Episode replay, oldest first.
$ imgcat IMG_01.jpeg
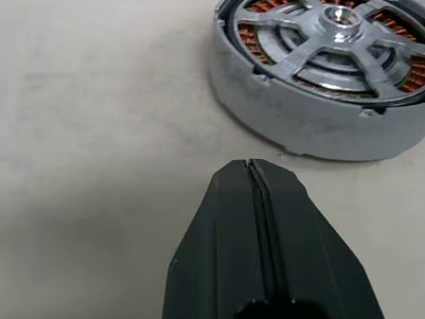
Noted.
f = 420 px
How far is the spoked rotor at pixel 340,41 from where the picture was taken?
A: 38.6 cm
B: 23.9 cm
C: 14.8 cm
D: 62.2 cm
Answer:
C
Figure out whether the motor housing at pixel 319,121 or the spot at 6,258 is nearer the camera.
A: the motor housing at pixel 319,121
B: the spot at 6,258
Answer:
B
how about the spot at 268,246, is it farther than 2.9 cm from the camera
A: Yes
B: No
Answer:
A
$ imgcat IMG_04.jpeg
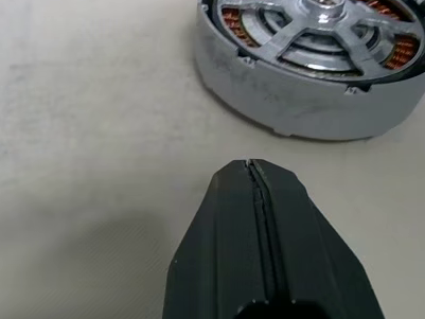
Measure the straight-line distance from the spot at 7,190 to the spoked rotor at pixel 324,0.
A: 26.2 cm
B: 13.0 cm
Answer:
B
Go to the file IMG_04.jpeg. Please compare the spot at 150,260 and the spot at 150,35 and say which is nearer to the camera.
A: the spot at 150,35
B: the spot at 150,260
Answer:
B
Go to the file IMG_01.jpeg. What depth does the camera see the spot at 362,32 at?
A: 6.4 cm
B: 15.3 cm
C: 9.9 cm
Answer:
B
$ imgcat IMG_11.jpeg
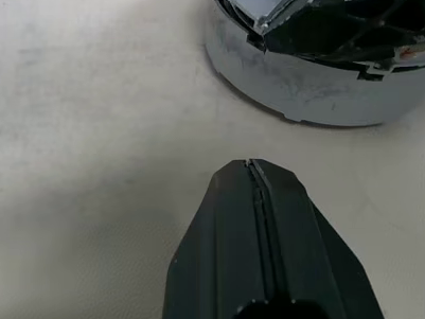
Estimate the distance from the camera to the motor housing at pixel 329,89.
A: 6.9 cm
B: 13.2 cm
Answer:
B
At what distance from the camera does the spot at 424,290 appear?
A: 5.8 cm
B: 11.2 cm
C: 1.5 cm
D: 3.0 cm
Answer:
B
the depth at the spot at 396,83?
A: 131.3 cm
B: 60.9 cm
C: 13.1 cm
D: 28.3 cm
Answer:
C
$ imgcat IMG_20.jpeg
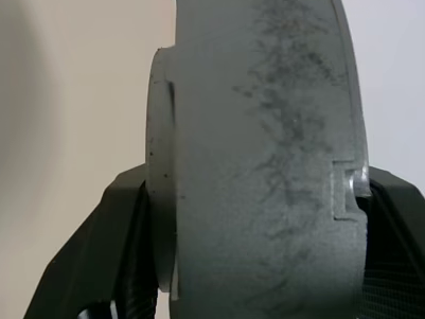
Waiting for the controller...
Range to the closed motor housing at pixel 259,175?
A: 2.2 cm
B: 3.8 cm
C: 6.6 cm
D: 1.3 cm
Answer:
C
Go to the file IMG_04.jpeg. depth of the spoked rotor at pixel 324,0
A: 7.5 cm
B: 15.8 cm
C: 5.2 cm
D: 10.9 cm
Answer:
B
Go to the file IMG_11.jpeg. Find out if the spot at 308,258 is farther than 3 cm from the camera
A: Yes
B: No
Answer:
A
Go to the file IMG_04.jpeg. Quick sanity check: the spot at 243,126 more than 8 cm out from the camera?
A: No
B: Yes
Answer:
B
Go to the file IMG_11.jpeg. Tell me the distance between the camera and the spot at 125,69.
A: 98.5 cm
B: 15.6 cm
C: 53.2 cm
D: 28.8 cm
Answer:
B
